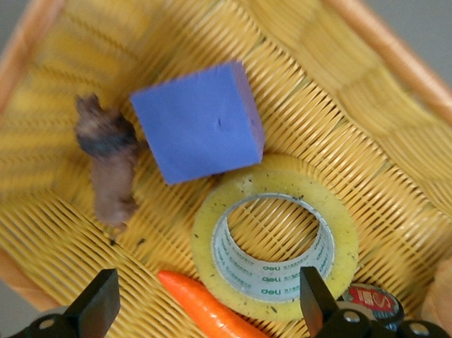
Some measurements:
**Question:** To slide the brown toy away from the centre of the photo, which side of it should you push on, left or right?
**Answer:** right

**Question:** Treated as a south-up map, would the carrot lie to the north of the brown toy?
**Answer:** yes

**Question:** Which way would you flick the brown toy, right or left from the camera's view, to shrink its gap to the carrot?
**Answer:** right

**Question:** Two claims: the tape is to the left of the purple cube located at column 197, row 120, or the tape is to the right of the purple cube located at column 197, row 120, from the camera's view. Which direction appears in the true claim: right or left?
**Answer:** right

**Question:** With a horizontal ruler's zero at the left edge of the photo, which has the smaller reading, the tape or the purple cube located at column 197, row 120?
**Answer:** the purple cube

